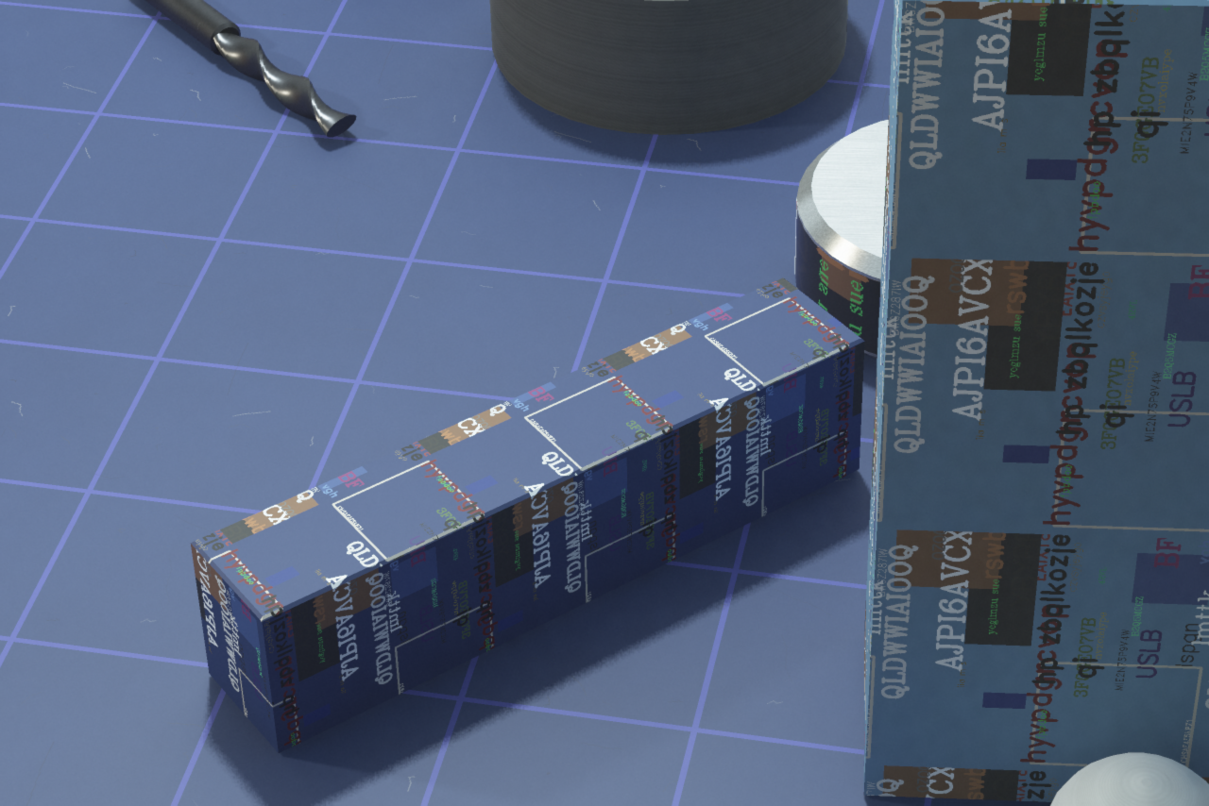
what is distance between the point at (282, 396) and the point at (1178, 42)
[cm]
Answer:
about 33.2 centimeters
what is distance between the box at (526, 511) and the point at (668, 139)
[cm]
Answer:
about 22.7 centimeters
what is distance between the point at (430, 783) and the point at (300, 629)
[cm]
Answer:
about 4.9 centimeters
